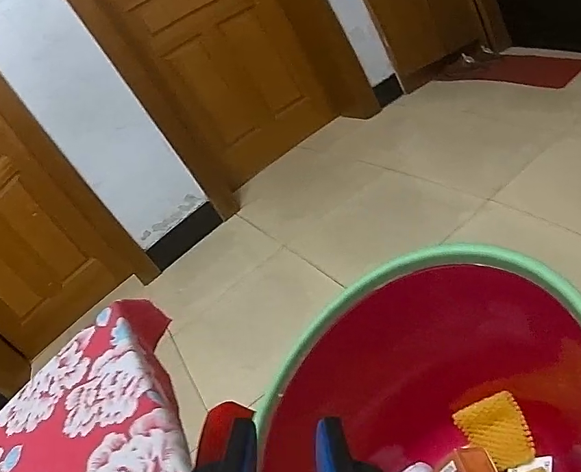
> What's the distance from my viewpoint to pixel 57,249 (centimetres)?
176 centimetres or so.
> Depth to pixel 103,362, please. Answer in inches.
Maybe 15 inches.
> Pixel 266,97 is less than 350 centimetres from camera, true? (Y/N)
Y
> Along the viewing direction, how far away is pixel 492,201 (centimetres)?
115 centimetres or so.
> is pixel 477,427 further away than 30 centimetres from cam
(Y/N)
Y
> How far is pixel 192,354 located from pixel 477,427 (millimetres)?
Estimated: 1030 millimetres.
